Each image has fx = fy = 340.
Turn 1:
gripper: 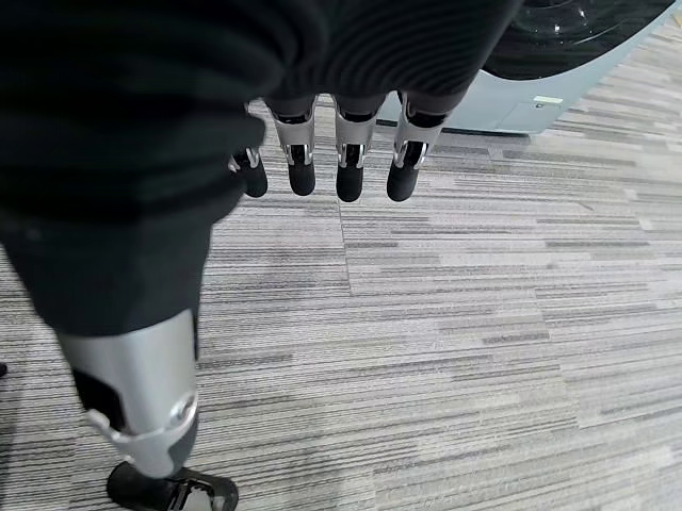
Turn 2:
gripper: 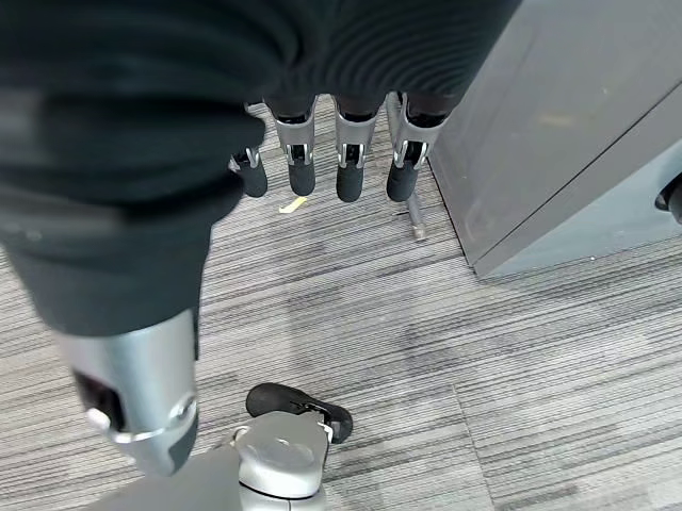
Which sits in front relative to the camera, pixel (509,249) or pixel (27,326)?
pixel (509,249)
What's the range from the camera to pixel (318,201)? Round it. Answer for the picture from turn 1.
approx. 30 in
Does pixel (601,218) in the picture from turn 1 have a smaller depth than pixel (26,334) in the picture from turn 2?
no
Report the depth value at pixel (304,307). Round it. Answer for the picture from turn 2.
approx. 25 in
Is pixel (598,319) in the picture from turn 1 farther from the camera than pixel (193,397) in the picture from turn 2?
yes
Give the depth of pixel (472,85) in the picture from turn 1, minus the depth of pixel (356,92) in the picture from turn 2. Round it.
25 in
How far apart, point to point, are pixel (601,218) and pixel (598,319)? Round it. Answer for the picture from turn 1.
approx. 12 in
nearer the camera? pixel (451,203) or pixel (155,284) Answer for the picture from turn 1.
pixel (155,284)
